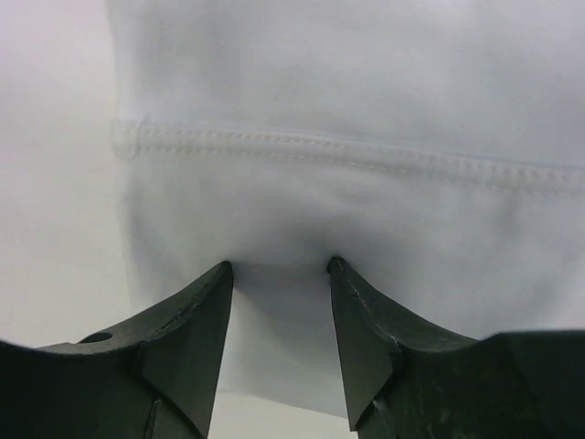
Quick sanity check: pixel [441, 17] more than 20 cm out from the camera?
No.

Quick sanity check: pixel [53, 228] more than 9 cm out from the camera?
Yes.

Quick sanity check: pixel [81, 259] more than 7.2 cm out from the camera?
Yes.

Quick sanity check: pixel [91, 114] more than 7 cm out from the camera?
Yes.

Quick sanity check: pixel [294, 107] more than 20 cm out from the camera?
No.

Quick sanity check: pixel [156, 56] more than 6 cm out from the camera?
Yes.

